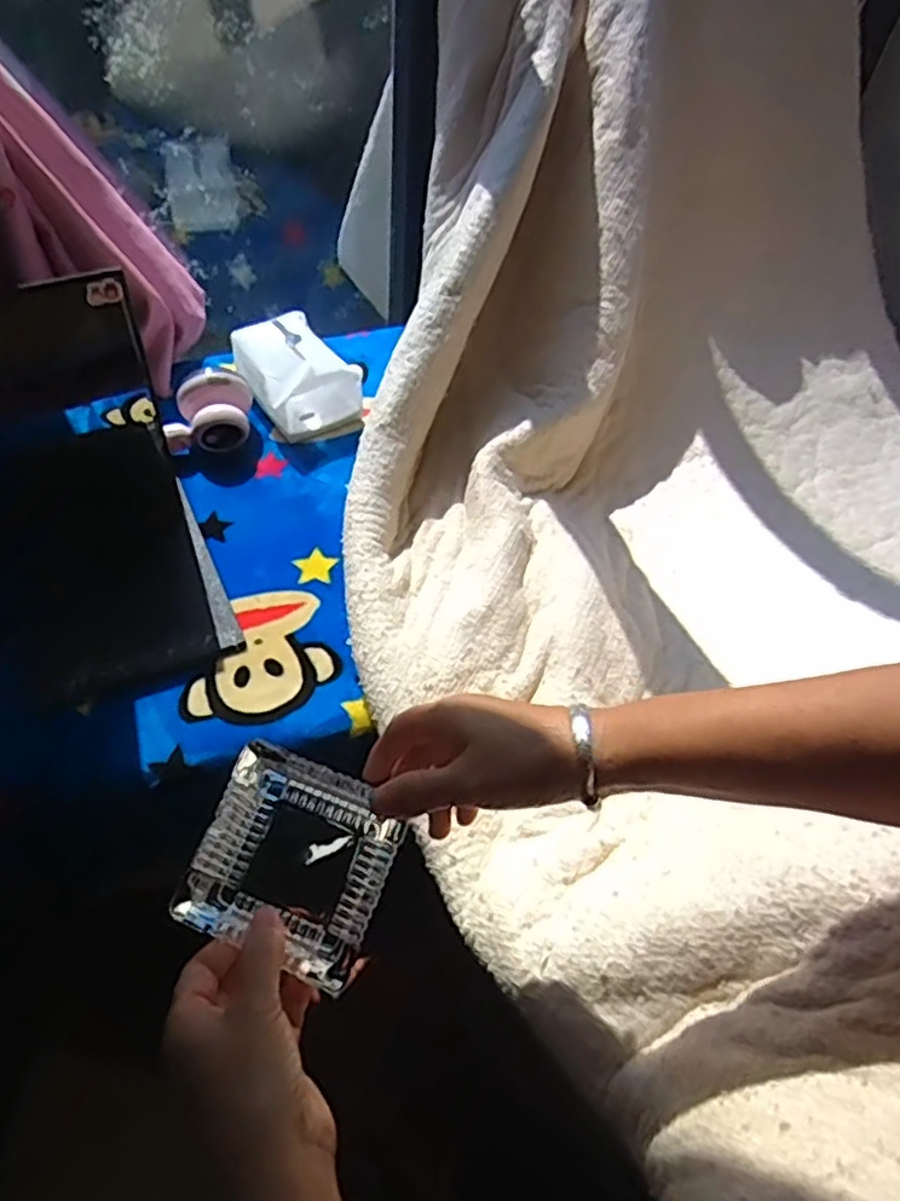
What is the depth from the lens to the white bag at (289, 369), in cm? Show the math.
Opposite edges: (279, 316), (322, 437)
Real size across the line of sight ≈ 14.4 cm
Size in pixels = sqrt((322 - 279)^2 + (437 - 316)^2) = 128 px
Focal length ≈ 760 px
Distance from the camera = focal length * real size / size in pixels = 760 * 14.4 / 128 = 85.5 cm
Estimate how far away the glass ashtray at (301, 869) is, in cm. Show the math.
Opposite edges: (367, 784), (285, 968)
Real size across the line of sight ≈ 11.4 cm
Size in pixels = sqrt((367 - 285)^2 + (968 - 784)^2) = 201 px
Distance from the camera = focal length * real size / size in pixels = 760 * 11.4 / 201 = 43.1 cm
